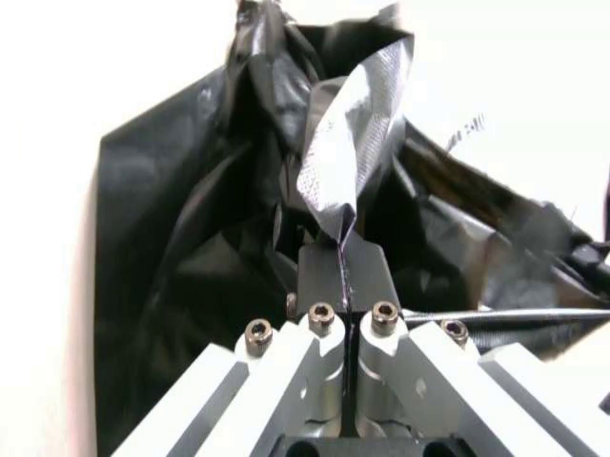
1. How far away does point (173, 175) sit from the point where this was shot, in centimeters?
27.8
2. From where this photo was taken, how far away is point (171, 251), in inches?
10.8
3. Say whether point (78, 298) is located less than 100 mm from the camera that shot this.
no
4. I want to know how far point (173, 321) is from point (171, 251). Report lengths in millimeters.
46
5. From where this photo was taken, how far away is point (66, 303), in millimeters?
257
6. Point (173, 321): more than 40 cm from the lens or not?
no
